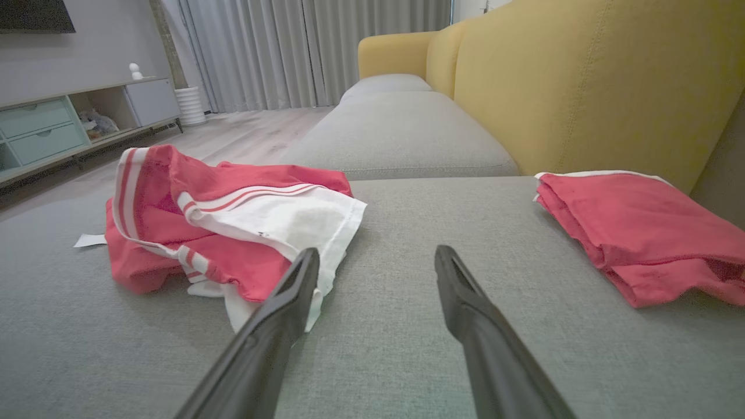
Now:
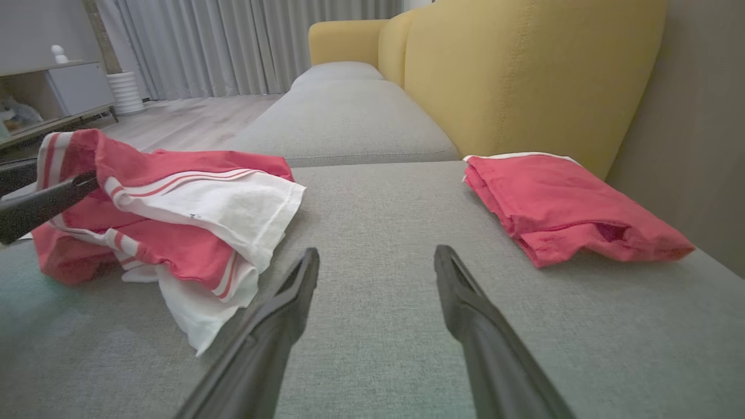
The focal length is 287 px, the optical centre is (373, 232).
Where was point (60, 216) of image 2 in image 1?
[134, 229]
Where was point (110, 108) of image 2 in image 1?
[176, 120]
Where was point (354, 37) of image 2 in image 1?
[403, 50]
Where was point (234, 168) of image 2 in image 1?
[296, 183]
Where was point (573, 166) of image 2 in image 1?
[666, 187]
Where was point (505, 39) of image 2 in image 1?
[576, 47]
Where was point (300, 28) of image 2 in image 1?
[350, 43]
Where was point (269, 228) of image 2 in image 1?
[331, 247]
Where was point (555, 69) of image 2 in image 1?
[634, 78]
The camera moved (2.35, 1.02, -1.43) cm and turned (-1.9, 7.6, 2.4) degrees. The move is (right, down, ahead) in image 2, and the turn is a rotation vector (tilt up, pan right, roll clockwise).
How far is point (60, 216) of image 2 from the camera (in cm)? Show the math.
Same point in image 1: (134, 229)
Lens distortion: too large to triangulate
Depth ≈ 21.0 cm
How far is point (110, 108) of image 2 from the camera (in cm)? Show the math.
Same point in image 1: (176, 120)
Lens distortion: too large to triangulate
Depth ≈ 237.4 cm
